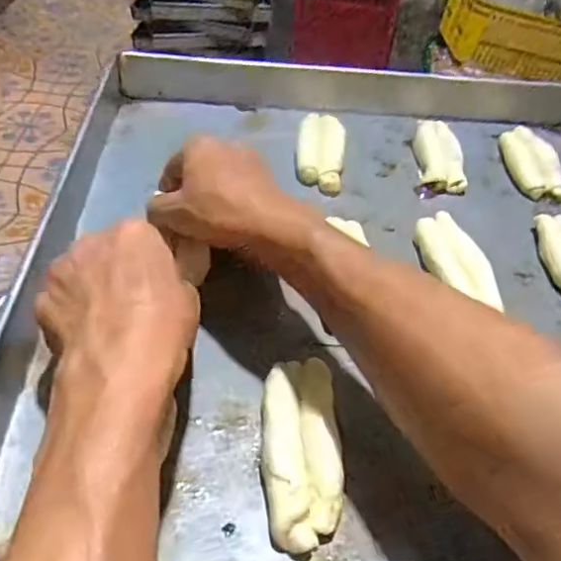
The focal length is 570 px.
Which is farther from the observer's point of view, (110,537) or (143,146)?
(143,146)

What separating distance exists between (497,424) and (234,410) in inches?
6.23

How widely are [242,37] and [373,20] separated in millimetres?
790

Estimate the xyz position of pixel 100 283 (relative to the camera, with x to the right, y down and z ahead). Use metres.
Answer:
(-0.084, 0.001, 0.265)

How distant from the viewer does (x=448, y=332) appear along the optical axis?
0.768 feet

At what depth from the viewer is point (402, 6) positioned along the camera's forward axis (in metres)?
2.342

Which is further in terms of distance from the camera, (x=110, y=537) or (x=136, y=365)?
(x=136, y=365)

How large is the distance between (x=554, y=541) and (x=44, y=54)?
2647 millimetres

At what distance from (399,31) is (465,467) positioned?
2.470 m

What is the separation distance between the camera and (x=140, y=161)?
1.684ft

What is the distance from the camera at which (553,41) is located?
181.4 cm

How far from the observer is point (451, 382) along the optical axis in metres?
0.225

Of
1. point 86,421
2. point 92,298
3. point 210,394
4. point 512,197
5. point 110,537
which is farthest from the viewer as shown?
point 512,197

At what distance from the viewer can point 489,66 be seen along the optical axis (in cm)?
202.2

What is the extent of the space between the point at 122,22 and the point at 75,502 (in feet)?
8.717

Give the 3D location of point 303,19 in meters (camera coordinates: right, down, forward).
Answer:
(0.098, -1.122, 2.403)

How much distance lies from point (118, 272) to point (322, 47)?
245.2 centimetres

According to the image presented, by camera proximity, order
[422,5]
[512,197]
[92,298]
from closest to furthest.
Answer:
[92,298]
[512,197]
[422,5]

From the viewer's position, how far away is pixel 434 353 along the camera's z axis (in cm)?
23.3

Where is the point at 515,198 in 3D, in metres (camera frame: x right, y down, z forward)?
(0.204, -0.071, 0.487)

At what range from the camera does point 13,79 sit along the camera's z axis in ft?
7.467

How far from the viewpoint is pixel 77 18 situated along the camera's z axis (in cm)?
250.1

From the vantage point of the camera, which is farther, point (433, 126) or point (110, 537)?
point (433, 126)
